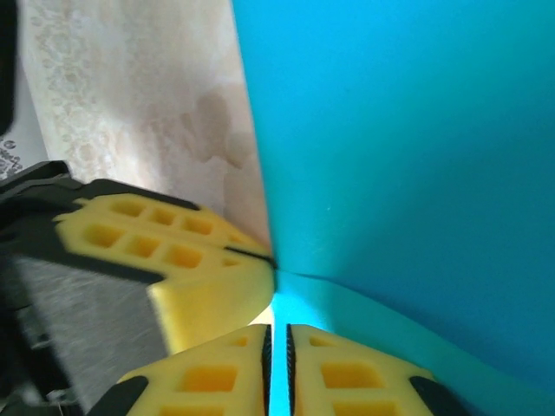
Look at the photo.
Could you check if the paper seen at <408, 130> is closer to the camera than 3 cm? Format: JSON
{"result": false}
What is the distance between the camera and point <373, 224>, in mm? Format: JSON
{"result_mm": 81}
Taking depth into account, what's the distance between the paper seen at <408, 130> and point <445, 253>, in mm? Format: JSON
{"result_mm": 26}
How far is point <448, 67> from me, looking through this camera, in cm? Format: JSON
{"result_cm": 6.0}
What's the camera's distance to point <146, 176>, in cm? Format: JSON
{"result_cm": 20.2}
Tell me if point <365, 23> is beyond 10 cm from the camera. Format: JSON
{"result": false}
